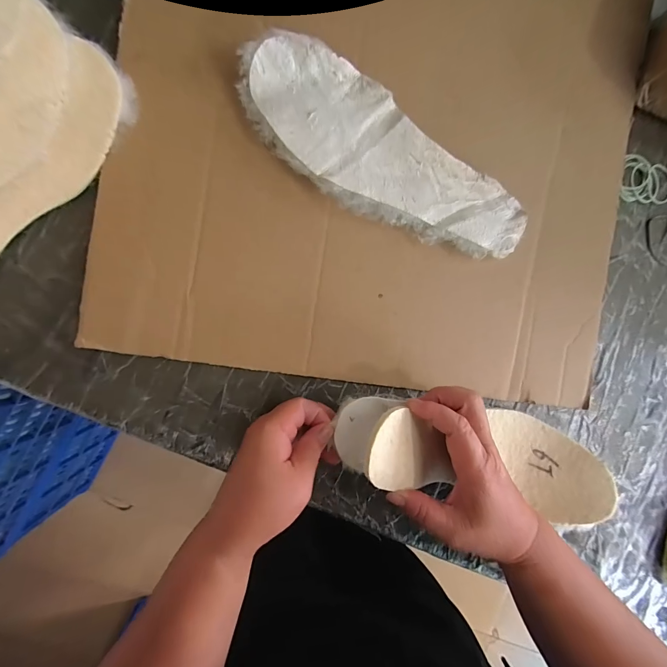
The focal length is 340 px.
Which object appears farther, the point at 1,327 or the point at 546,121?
the point at 546,121

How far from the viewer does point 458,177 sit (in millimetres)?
313

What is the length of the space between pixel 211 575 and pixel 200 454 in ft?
0.353

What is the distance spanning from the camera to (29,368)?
0.946 ft

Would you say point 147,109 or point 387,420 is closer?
point 387,420

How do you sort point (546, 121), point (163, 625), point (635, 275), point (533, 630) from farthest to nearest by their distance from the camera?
point (635, 275)
point (546, 121)
point (533, 630)
point (163, 625)

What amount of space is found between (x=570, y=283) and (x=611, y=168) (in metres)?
0.130

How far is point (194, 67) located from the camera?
0.954 feet

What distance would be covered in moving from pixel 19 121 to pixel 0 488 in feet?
2.298

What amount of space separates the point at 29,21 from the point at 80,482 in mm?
1113

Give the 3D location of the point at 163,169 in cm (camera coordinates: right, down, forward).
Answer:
(-14.7, -14.2, 29.2)

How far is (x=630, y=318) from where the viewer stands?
372 mm

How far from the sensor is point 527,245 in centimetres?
34.5

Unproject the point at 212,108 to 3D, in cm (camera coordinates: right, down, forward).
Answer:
(-10.6, -19.8, 29.7)

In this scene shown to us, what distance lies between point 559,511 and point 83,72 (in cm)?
55.6

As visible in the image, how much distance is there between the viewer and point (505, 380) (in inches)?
13.65

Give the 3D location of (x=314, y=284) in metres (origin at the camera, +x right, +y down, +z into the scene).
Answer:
(-0.018, -0.047, 0.319)

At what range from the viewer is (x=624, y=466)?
37.1 centimetres

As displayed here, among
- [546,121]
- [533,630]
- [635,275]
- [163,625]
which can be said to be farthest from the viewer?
[635,275]

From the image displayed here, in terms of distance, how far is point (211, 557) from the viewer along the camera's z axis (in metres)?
0.223

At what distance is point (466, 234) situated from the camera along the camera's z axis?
12.32 inches

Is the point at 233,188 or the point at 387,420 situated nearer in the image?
the point at 387,420

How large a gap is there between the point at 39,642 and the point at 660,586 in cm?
168.3
